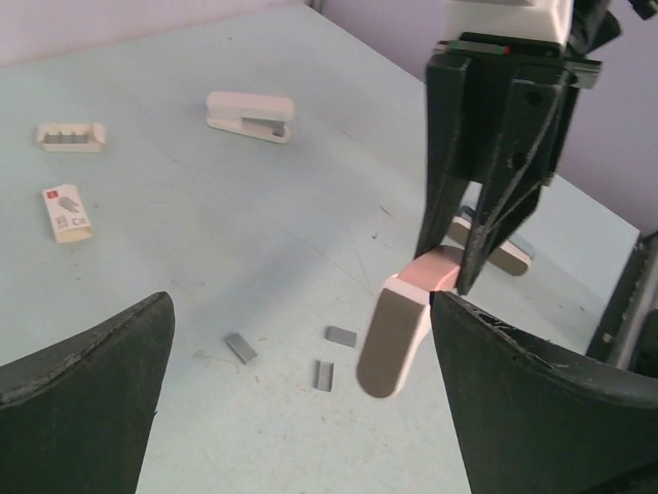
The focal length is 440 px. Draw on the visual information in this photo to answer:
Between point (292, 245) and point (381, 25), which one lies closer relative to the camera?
point (292, 245)

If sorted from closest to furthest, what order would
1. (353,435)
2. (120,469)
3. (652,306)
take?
(120,469)
(353,435)
(652,306)

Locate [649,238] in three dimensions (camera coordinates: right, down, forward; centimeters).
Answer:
(49.4, -1.3, 70.3)

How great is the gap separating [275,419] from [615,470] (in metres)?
0.315

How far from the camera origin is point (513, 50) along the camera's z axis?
220 mm

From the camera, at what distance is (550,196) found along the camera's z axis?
0.663 m

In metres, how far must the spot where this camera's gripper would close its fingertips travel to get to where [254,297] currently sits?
0.271

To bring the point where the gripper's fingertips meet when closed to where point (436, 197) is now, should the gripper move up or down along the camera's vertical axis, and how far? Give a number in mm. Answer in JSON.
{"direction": "up", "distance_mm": 47}

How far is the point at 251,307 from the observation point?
1.328 feet

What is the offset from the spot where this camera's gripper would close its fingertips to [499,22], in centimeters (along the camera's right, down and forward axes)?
(9.0, -12.5, 6.4)

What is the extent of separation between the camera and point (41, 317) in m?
0.343

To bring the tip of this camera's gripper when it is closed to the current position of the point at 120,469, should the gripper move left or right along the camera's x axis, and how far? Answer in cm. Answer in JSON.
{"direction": "left", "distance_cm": 4.1}

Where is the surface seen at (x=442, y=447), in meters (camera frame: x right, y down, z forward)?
(0.095, 0.169, 0.376)

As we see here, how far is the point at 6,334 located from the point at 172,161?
24.3 cm

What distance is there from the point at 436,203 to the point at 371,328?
8.1cm

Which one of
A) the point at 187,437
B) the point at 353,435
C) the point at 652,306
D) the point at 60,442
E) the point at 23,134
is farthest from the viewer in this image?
the point at 652,306

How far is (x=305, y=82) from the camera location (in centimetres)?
66.8

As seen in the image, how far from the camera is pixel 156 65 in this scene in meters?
0.591

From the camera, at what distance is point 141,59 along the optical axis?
0.589 meters

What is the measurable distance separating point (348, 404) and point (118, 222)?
27.5 centimetres

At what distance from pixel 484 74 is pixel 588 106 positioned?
0.567m

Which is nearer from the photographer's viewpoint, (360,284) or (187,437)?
(187,437)

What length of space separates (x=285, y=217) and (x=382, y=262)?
0.386 feet

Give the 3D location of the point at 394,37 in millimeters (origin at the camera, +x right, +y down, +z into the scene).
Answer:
(118, -384, 816)

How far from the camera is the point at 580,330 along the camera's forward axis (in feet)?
1.671

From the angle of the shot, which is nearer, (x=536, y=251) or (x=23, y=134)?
(x=23, y=134)

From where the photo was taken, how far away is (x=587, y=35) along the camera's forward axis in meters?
0.258
